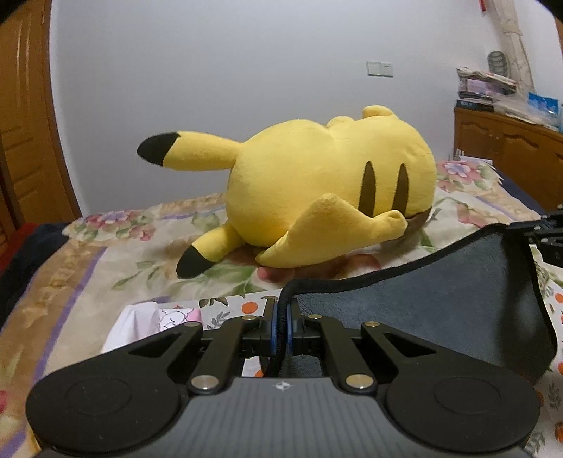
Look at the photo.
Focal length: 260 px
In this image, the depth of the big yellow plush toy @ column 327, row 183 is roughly 37.6 centimetres.
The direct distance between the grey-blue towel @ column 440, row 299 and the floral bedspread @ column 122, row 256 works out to 56.1 centimetres.
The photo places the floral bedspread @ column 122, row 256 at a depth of 48.5 centimetres.
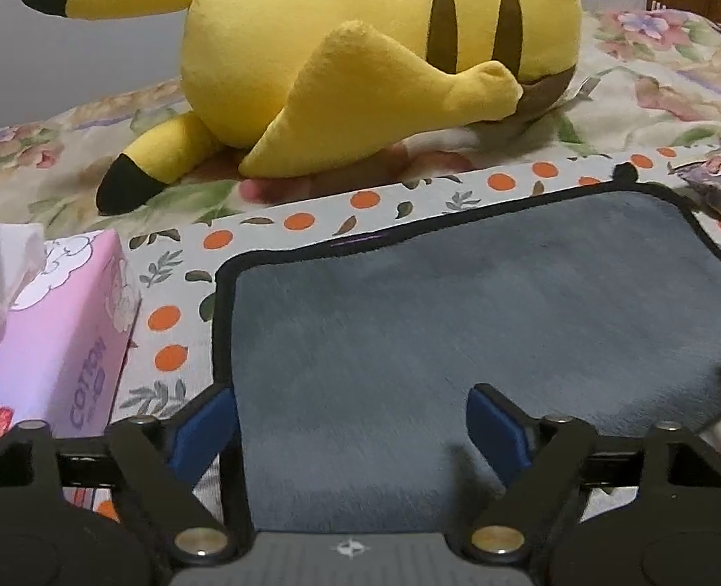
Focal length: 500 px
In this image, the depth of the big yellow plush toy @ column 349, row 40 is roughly 29.1 centimetres.
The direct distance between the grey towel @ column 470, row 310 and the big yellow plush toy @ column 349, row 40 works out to 18.6 centimetres.
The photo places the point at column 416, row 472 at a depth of 17.0 centimetres.
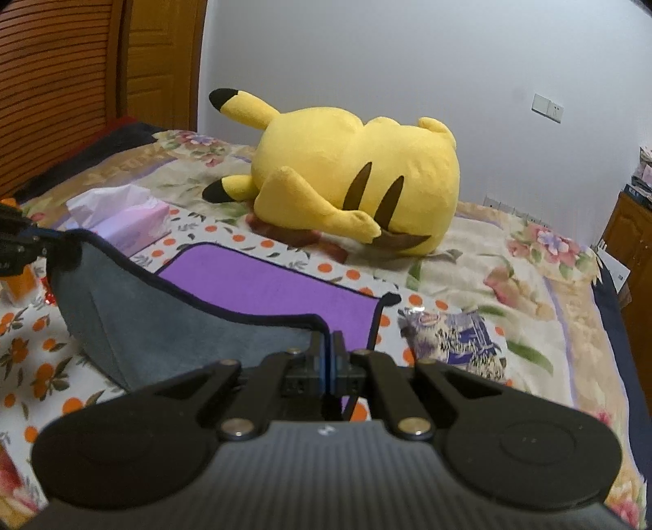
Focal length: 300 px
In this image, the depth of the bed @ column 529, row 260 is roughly 60.7 centimetres.
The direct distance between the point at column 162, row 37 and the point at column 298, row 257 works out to 166.6 centimetres.
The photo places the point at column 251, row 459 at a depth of 4.6 centimetres.
